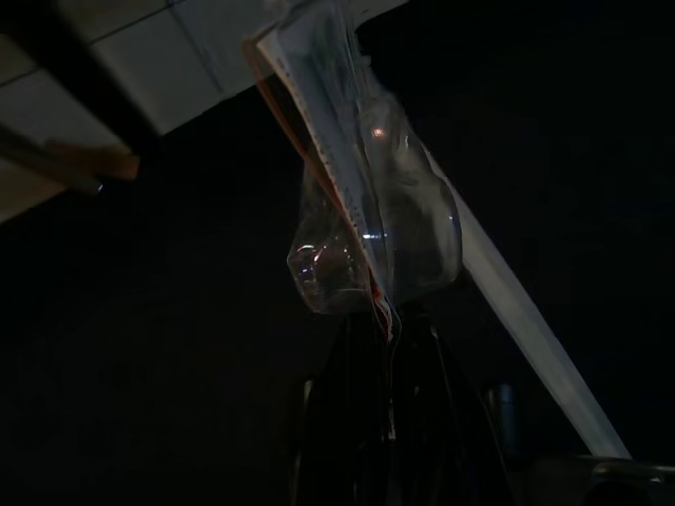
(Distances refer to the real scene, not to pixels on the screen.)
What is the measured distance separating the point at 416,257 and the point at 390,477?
0.164 feet

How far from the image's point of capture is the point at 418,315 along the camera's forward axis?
8.8 cm

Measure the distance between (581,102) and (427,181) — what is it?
0.830m

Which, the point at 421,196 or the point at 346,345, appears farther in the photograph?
the point at 421,196

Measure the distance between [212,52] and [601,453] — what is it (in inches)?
34.88

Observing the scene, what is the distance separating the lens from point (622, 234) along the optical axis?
2.496 ft

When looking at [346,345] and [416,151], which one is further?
[416,151]

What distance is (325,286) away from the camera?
10.6cm

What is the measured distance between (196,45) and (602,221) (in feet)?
2.473

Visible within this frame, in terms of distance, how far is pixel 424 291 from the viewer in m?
0.104

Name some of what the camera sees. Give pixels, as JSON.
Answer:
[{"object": "crumpled clear plastic package", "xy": [369, 221]}]

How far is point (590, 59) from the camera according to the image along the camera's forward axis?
31.21 inches

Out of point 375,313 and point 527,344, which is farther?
point 527,344

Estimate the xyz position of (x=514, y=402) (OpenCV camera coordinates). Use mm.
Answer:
(268, 236, 659)

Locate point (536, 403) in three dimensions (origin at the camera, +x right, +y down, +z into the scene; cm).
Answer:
(30.7, 24.1, 66.7)

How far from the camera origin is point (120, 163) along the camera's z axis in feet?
2.091

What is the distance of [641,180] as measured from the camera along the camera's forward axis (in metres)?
0.783

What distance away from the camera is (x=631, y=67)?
802mm
